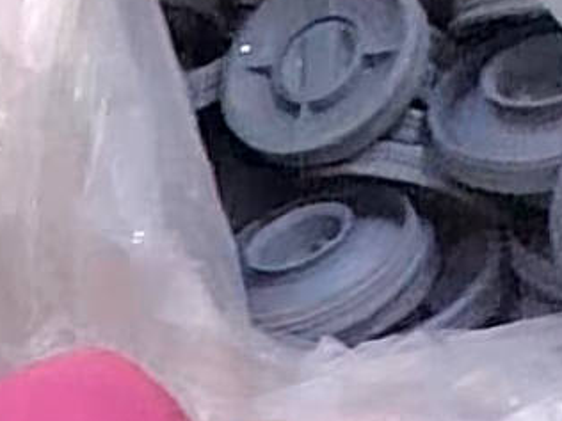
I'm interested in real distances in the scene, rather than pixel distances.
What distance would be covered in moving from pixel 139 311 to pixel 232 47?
240mm

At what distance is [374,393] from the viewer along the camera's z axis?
50.1 centimetres

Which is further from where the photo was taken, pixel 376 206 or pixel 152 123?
pixel 376 206

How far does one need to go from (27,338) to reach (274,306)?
0.153 metres

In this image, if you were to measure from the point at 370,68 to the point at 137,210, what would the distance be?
19.9 cm

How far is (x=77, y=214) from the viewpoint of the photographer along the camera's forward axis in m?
0.534

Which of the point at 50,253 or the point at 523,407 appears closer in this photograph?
the point at 523,407

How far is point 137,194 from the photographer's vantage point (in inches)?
21.03

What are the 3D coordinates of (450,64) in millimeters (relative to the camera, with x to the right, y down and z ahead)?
(99, -85, 667)

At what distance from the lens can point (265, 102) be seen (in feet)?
2.308

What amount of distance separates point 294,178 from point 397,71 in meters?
0.090

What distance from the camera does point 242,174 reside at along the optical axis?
699mm

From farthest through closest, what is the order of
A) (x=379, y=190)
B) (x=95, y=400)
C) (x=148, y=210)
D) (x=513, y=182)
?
(x=379, y=190)
(x=513, y=182)
(x=148, y=210)
(x=95, y=400)

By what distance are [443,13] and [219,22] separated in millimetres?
150

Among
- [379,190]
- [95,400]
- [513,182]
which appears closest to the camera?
[95,400]

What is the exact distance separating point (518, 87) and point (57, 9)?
0.250m

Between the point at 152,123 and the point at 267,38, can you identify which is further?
the point at 267,38

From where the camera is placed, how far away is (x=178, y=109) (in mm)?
582

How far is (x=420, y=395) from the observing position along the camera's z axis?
0.502 m

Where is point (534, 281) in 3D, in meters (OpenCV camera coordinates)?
(0.150, 0.042, 0.671)

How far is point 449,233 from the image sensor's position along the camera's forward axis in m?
0.688

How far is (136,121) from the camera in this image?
561 mm

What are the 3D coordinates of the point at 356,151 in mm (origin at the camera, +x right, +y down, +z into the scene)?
(45, -35, 681)
